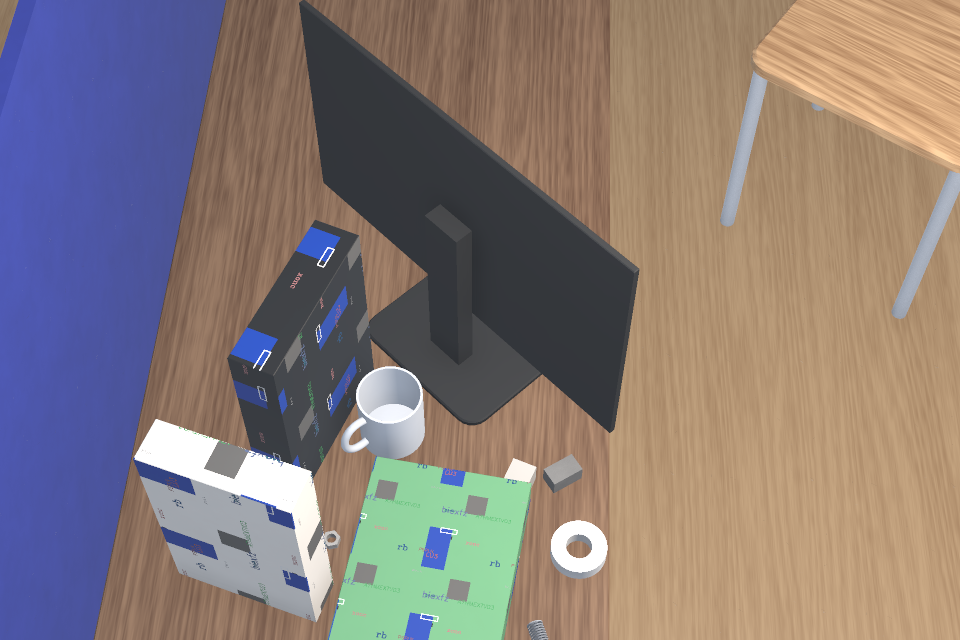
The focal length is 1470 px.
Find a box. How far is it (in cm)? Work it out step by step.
Location: (237, 518)
Opposite edges: (144, 486), (326, 551)
Size in the image = sqrt((326 - 144)^2 + (551 - 486)^2) = 193 px
Physical size: about 21.9 cm
Depth = focal length * physical size / size in the image = 1470 * 21.9 / 193 = 166.8 cm
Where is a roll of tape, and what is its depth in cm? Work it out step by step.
Location: (571, 562)
Opposite edges: (578, 521), (578, 578)
Size in the image = 578 - 521 = 57 px
Physical size: about 7.2 cm
Depth = focal length * physical size / size in the image = 1470 * 7.2 / 57 = 185.7 cm
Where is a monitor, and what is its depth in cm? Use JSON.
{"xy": [467, 246], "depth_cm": 174.3}
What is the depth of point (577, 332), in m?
1.68
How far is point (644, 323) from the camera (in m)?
2.80
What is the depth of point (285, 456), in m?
1.75
